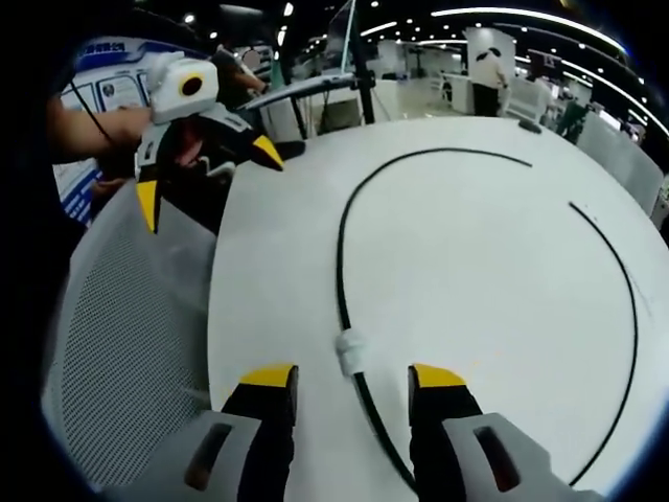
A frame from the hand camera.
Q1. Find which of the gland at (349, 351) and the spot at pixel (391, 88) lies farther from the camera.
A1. spot at pixel (391, 88)

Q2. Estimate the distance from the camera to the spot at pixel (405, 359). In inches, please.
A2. 5.9

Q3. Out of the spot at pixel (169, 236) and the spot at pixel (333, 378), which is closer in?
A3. spot at pixel (333, 378)

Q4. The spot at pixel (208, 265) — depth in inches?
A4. 10.5

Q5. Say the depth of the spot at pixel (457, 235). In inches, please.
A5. 8.6

